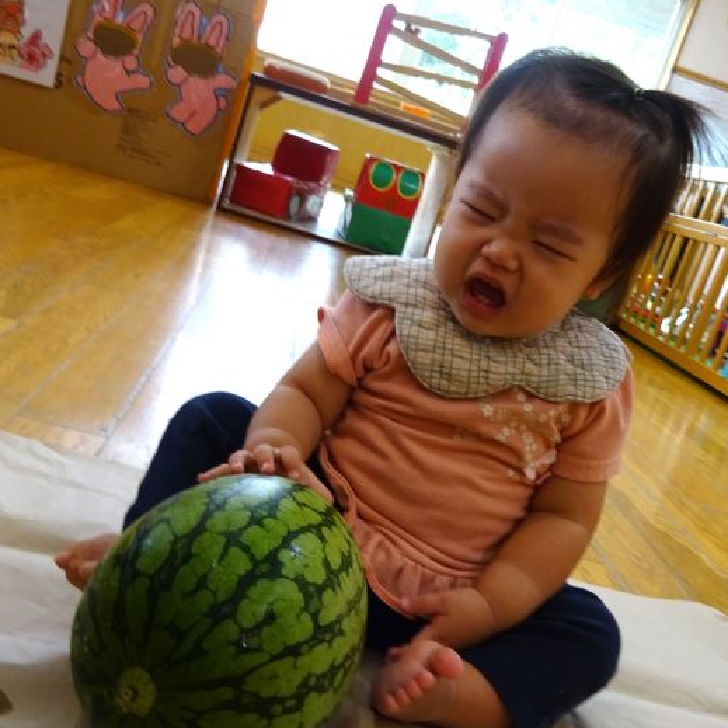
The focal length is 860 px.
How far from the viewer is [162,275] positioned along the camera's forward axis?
2.03 m

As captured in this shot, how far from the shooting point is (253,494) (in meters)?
0.59

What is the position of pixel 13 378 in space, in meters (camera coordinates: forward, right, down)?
(1.22, -0.49, 0.02)

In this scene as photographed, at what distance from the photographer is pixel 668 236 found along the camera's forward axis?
3.86 m

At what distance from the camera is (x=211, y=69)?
10.2 feet

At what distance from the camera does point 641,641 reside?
101 centimetres

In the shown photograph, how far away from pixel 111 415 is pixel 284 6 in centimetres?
475

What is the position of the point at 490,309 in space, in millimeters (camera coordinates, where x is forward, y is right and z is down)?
(809, 119, -52)

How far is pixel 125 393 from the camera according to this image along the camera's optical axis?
129cm

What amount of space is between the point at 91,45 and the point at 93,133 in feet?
0.96

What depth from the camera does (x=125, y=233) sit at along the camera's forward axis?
2.33 metres

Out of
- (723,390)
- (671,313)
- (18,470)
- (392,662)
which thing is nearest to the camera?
(392,662)

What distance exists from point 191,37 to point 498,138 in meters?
2.58

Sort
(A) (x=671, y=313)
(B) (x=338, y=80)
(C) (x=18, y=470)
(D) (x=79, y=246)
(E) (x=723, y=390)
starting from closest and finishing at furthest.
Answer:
(C) (x=18, y=470)
(D) (x=79, y=246)
(E) (x=723, y=390)
(A) (x=671, y=313)
(B) (x=338, y=80)

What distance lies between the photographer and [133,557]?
1.81ft

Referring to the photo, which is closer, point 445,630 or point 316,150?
point 445,630

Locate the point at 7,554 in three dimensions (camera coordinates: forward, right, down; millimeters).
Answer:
(823, -335, 180)

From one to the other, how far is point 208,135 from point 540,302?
8.64ft

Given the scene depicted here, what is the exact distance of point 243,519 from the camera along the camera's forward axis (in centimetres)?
56

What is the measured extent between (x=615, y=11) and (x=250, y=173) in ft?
10.9

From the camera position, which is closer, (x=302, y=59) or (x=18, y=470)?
(x=18, y=470)

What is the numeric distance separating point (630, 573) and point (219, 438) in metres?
0.72

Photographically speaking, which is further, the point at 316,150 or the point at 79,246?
the point at 316,150
